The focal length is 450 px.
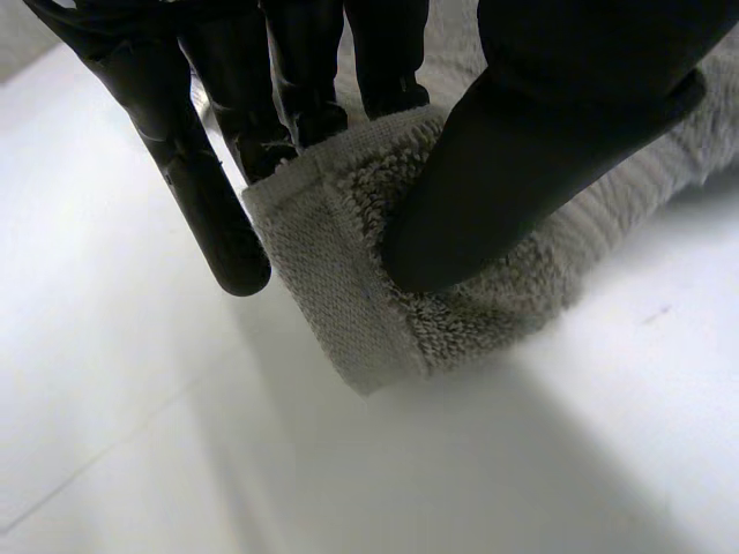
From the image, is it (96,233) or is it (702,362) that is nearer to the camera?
(702,362)

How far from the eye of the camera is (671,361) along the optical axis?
0.151m

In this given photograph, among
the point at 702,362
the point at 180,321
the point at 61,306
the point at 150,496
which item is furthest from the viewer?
the point at 61,306

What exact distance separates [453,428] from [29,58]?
0.632m

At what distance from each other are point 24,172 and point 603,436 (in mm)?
457

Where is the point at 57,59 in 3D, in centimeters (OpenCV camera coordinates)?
(-33.5, -23.7, 48.0)

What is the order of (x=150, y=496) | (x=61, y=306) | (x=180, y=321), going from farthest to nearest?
(x=61, y=306)
(x=180, y=321)
(x=150, y=496)

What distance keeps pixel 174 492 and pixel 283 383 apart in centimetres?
6.4

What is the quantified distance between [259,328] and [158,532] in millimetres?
93

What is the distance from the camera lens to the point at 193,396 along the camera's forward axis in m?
0.207

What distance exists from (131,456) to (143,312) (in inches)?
2.97

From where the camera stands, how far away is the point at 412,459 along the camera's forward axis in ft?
0.532

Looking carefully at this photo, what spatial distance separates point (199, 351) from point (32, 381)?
10.8 centimetres

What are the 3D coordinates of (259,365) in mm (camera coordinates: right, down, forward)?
(-50, 38, 202)

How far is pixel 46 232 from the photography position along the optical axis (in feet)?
1.048

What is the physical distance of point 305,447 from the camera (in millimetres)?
178

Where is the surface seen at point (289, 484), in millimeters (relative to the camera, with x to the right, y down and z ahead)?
(-31, 79, 174)

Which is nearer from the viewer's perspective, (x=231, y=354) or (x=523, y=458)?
(x=523, y=458)

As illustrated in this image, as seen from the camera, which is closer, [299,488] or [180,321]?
[299,488]

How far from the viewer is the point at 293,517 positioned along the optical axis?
0.551ft

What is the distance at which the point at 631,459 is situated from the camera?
143 millimetres

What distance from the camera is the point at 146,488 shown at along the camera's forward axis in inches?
7.68

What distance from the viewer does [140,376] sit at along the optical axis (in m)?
0.224
